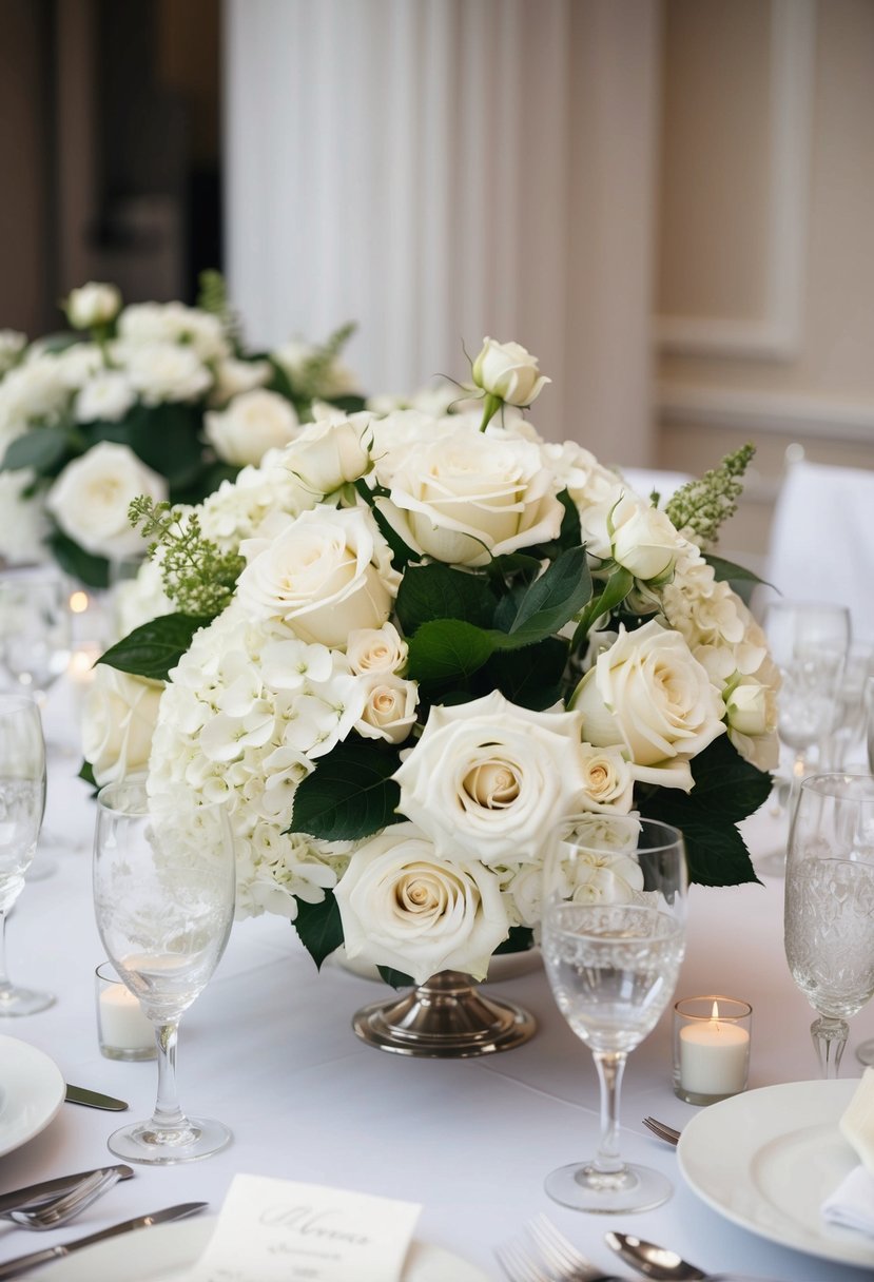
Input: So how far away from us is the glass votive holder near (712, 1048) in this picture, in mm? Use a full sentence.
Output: From the viewpoint of this photo, the glass votive holder near (712, 1048) is 1277 mm away.
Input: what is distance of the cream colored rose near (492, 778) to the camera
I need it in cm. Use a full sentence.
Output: The camera sees the cream colored rose near (492, 778) at a depth of 119.9 cm.
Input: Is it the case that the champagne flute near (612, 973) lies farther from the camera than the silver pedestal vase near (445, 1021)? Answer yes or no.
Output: no
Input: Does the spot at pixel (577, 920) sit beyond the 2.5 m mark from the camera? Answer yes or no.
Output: no
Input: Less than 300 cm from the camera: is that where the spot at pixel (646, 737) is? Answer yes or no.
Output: yes
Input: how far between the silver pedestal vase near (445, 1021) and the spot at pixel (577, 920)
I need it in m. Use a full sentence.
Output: The 3D distance between the silver pedestal vase near (445, 1021) and the spot at pixel (577, 920) comes to 0.241 m.
